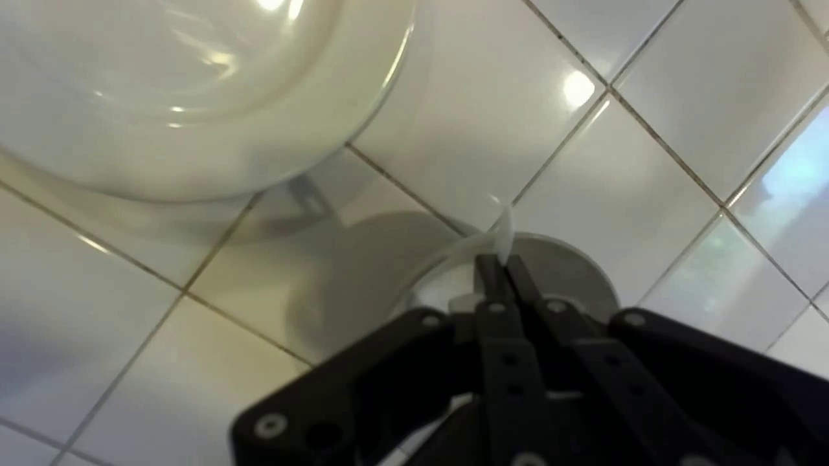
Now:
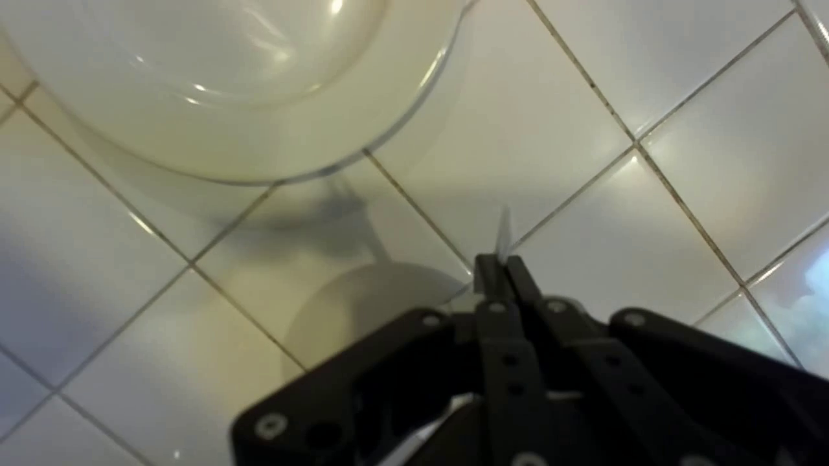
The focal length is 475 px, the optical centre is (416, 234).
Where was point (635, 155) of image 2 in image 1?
[609, 99]
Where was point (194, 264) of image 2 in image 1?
[187, 291]
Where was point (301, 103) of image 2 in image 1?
[271, 105]
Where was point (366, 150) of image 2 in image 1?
[347, 143]
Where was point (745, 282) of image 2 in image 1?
[724, 202]
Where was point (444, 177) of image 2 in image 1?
[428, 154]
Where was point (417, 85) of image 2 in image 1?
[389, 66]
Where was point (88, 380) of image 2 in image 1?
[100, 429]
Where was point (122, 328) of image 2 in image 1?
[125, 370]
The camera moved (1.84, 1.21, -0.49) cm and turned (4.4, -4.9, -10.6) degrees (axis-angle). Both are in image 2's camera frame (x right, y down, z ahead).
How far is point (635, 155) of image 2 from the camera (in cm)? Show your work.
Match in image 1: (609, 99)
Lens distortion: small
With the camera's turn undone = (609, 99) rotated by (-4.4, 4.9, 10.6) degrees = (673, 175)
Disparity in x = 673 - 635 = 38 px
Pixels from centre = 673 - 416 = 257 px
Depth = (focal length * move right - pixels from centre * move ahead) / disparity = (475 * 1.84 - 257 * (-0.49)) / 38 = (874 - (-125.93)) / 38 = 999.93 / 38 = 26.3 cm
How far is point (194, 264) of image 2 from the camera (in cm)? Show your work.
Match in image 1: (187, 291)
Lens distortion: small
With the camera's turn undone = (187, 291) rotated by (-4.4, 4.9, 10.6) degrees = (224, 287)
Disparity in x = 224 - 194 = 30 px
Pixels from centre = 224 - 416 = -192 px
Depth = (focal length * move right - pixels from centre * move ahead) / disparity = (475 * 1.84 - (-192) * (-0.49)) / 30 = (874 - 94.08) / 30 = 779.92 / 30 = 26.0 cm
